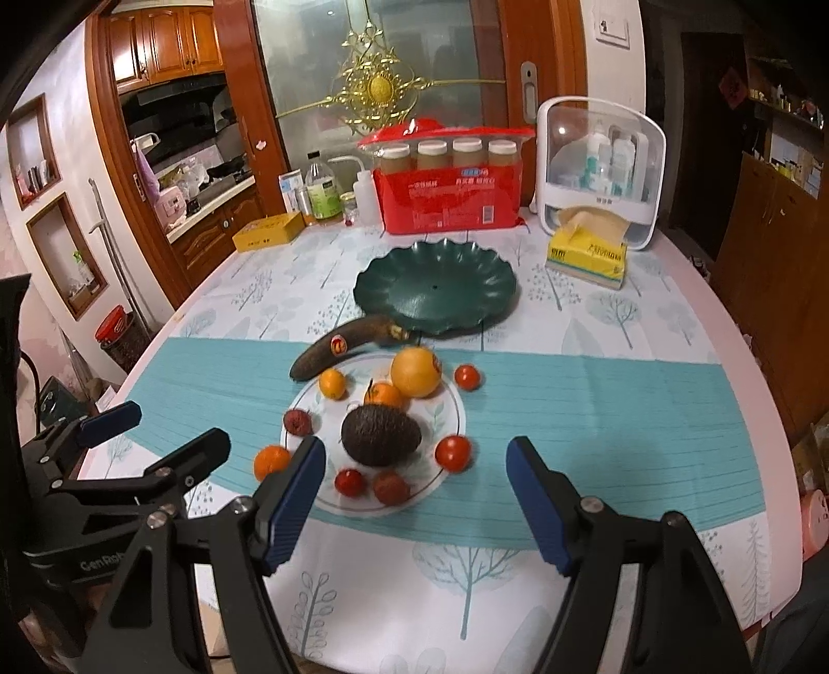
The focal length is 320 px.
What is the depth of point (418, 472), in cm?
28.7
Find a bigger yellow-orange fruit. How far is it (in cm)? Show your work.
Pixel: (415, 368)
Edges: (390, 372), (441, 372)
Span in pixels = 441 − 390 = 51 px
Physical span ≈ 5.3 cm
Distance from the camera = focal length × physical span / span in pixels = 320 × 5.3 / 51 = 33.3 cm
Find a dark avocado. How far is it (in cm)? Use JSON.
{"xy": [378, 436], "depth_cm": 26.3}
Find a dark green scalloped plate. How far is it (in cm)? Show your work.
Pixel: (436, 289)
Edges: (356, 302), (512, 272)
Span in pixels = √((512 − 356)² + (302 − 272)²) = 159 px
Physical span ≈ 23.8 cm
Distance from the camera = focal length × physical span / span in pixels = 320 × 23.8 / 159 = 47.9 cm
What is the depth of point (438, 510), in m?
0.259
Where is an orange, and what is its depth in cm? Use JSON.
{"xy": [272, 459], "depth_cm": 27.1}
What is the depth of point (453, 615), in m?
0.191
